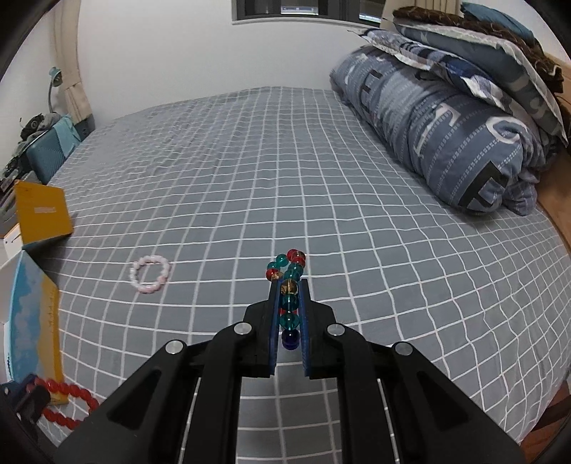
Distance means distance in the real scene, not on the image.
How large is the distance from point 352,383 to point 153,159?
73.1cm

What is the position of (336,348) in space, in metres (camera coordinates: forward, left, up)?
(0.072, -0.017, -0.043)

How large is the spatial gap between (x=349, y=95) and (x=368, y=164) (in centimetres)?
39.9

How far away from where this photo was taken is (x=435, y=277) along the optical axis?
10.18 inches

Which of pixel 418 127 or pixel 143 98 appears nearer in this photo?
pixel 418 127

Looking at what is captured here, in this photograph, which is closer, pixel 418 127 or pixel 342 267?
pixel 342 267

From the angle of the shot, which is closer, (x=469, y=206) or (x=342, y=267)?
(x=342, y=267)

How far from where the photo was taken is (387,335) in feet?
0.714

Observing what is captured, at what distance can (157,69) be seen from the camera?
0.715 metres

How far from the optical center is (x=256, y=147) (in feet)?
1.908

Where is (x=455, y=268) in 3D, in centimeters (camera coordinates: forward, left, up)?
(26.5, -25.0, -5.5)

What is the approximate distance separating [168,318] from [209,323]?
2.29 inches

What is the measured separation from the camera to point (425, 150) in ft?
1.246

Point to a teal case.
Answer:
[54, 150]

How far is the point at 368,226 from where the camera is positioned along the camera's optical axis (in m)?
0.344

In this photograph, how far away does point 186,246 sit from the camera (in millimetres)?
319

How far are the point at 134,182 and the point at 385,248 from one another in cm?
61.4

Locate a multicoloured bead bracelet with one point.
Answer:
[290,282]

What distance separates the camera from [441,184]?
0.377m
